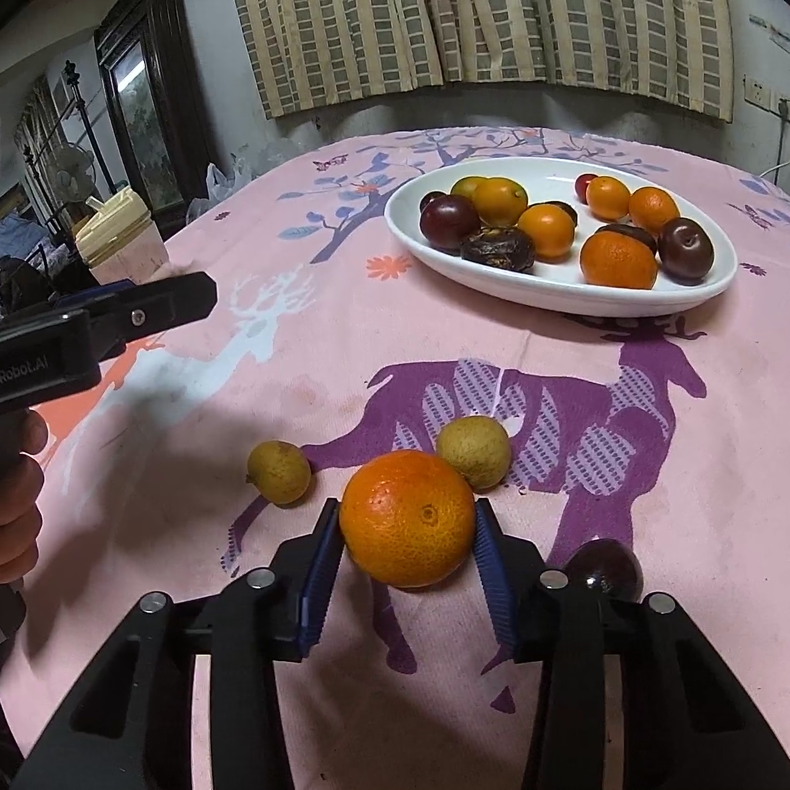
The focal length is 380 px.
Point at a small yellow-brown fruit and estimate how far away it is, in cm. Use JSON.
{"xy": [474, 453], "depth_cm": 12.1}
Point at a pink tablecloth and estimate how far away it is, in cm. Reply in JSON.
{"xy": [711, 487], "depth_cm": 11.1}
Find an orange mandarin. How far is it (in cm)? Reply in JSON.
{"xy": [408, 518], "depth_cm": 10.1}
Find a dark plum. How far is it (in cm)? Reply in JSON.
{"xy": [607, 569], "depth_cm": 8.7}
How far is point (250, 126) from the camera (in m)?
1.061
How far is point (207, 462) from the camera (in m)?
0.164
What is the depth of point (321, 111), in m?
0.948
